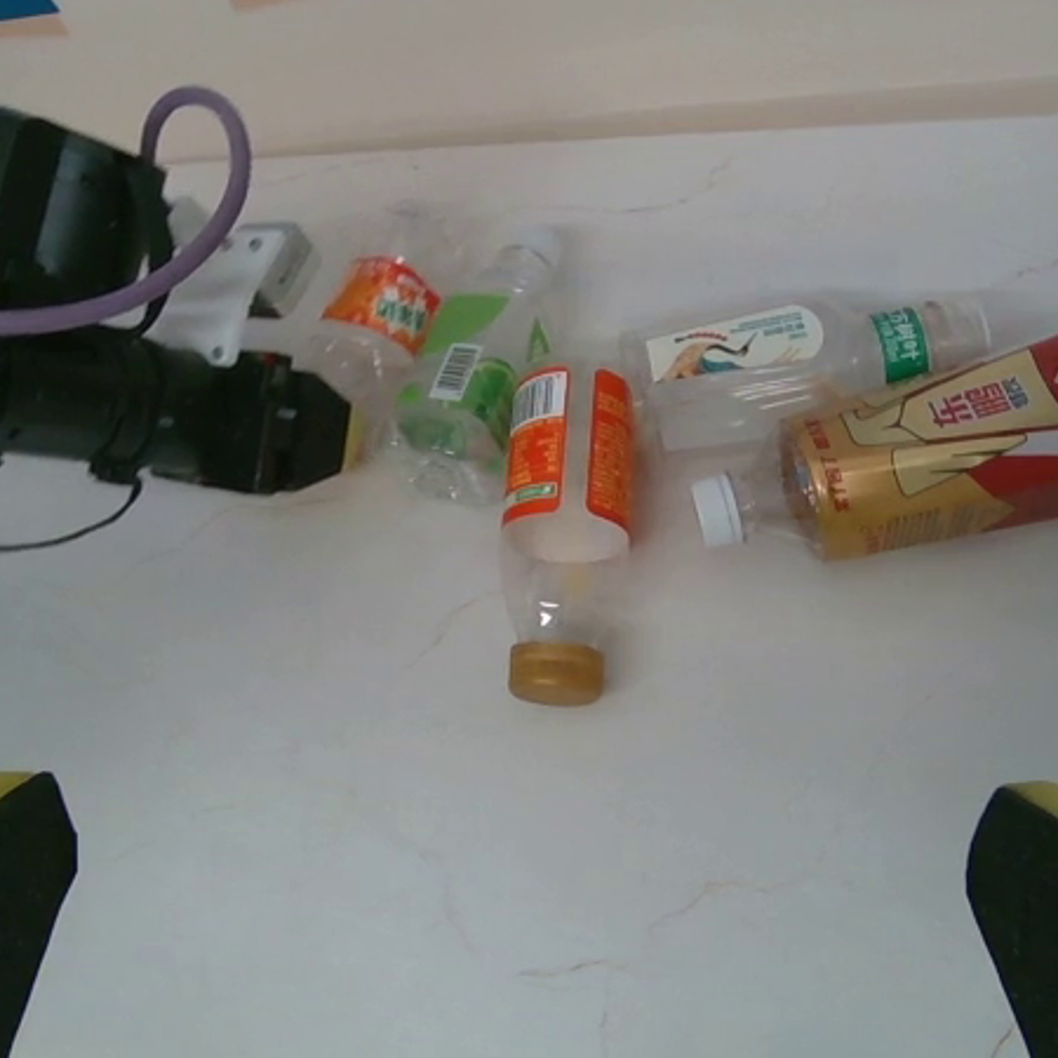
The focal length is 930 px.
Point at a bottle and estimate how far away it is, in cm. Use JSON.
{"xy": [570, 469], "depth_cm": 40.6}
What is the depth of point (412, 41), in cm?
57.4
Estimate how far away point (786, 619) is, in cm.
40.5
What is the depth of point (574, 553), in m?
0.409
